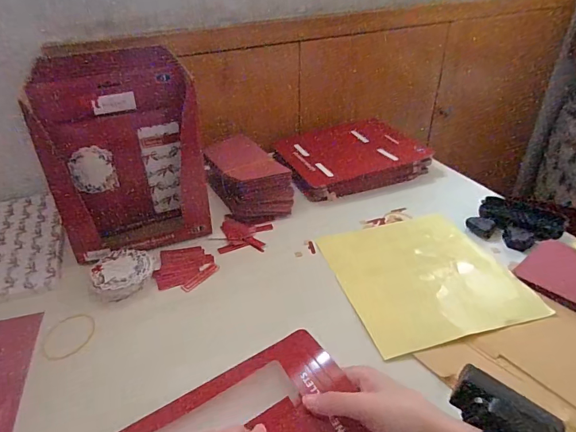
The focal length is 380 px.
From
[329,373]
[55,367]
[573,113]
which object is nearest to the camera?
[329,373]

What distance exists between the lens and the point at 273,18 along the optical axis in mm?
761

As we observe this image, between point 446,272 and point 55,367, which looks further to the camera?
point 446,272

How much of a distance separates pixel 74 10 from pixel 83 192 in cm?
32.5

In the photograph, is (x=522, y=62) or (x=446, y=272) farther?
(x=522, y=62)

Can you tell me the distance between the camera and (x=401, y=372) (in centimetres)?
40.9

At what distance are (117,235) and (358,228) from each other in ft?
1.21

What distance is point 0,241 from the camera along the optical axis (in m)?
0.56

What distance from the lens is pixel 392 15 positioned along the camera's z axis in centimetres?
88.2

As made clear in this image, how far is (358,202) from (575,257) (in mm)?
312

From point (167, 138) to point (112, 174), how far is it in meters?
0.09

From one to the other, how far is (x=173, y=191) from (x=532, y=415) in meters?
0.49

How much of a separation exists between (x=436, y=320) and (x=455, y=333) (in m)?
0.02

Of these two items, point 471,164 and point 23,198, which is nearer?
point 23,198

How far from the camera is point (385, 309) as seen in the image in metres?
0.48

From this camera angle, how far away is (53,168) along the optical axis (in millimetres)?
487

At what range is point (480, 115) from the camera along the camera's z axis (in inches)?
54.97

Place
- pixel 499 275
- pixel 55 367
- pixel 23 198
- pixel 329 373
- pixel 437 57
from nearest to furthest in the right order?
pixel 329 373, pixel 55 367, pixel 499 275, pixel 23 198, pixel 437 57

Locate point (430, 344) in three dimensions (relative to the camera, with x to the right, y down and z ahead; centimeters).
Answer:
(15.7, 14.2, 43.9)

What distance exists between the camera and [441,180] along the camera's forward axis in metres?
0.73

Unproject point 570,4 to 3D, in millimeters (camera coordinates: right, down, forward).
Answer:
(769, -579, 1112)

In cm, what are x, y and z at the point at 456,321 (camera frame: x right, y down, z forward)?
(19.4, 12.3, 46.2)

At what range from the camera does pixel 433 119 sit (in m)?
1.05
